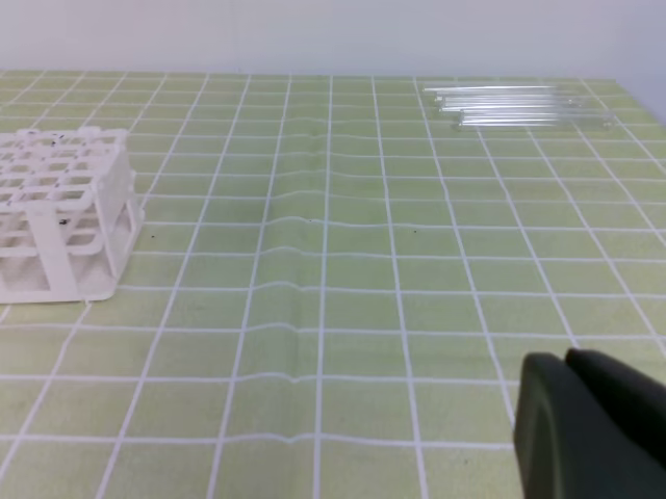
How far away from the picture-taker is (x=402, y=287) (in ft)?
1.30

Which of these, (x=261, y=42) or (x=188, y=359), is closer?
(x=188, y=359)

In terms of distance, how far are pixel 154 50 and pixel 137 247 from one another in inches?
15.48

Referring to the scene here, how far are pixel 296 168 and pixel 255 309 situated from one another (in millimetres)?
194

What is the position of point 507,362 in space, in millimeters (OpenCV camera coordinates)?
(99, 51, 341)

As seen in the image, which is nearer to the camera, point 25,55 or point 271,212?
point 271,212

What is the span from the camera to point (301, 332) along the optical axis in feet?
1.19

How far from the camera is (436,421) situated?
307 mm

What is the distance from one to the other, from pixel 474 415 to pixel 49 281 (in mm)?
249

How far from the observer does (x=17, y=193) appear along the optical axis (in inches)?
14.42

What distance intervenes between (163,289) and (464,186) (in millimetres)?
256

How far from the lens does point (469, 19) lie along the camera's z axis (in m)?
0.71

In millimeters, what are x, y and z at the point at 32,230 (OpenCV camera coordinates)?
(-160, -20, 352)

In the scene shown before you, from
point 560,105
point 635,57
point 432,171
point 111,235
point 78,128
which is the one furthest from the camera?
point 635,57

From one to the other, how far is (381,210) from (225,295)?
150 millimetres

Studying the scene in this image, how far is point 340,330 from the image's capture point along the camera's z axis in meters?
0.36

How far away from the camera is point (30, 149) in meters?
0.41

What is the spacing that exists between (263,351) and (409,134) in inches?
12.86

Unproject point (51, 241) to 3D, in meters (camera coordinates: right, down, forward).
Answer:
(-0.153, -0.014, 0.360)

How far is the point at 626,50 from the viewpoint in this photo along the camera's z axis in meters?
0.72

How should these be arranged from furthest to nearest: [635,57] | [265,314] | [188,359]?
1. [635,57]
2. [265,314]
3. [188,359]

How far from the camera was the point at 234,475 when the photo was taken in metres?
0.28

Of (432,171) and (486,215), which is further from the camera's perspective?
(432,171)
